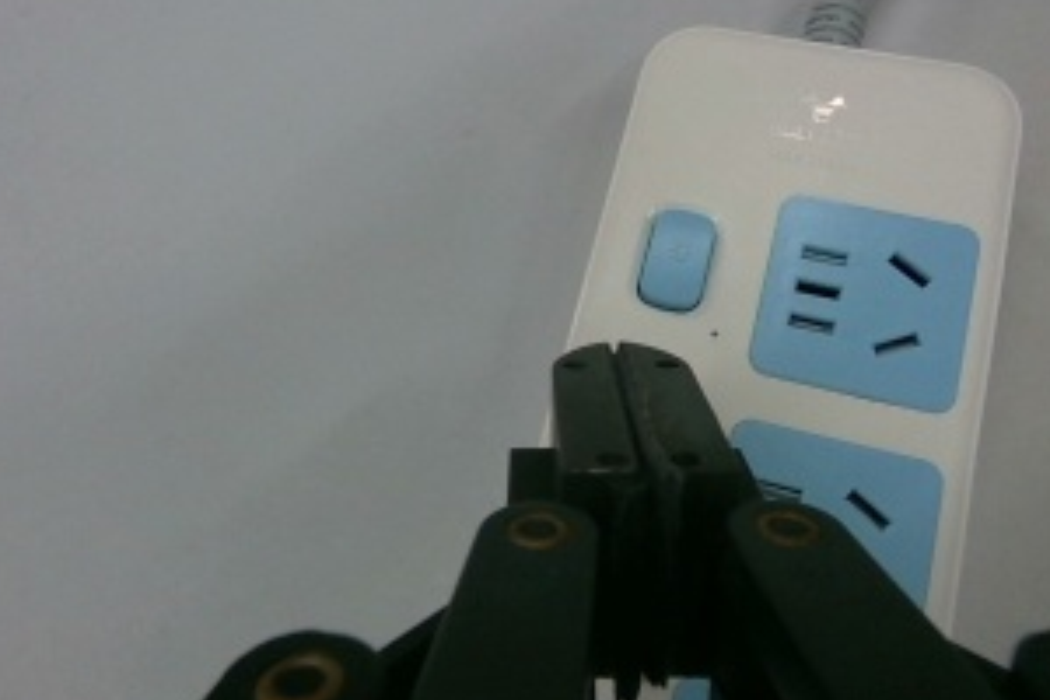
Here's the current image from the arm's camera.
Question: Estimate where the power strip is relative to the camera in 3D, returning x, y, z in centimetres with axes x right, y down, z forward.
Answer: 4.4, -1.7, 13.9

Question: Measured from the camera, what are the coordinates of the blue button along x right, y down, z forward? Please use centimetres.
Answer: 2.4, -2.3, 14.1

